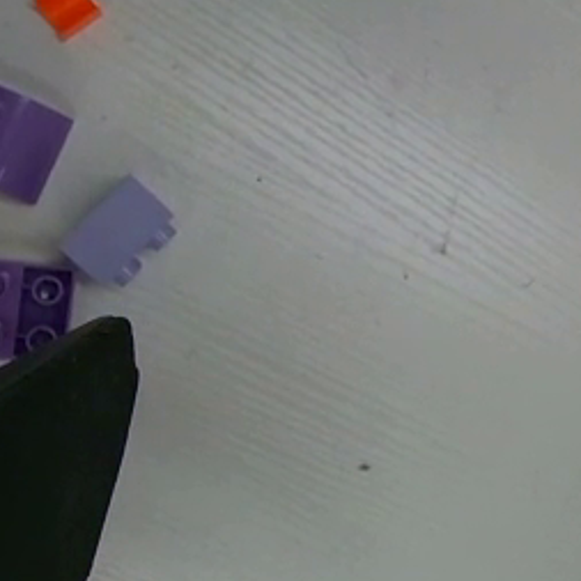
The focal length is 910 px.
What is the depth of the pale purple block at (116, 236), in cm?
27.8
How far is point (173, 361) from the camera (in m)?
0.319
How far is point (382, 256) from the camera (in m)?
0.341
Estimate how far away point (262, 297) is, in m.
0.328
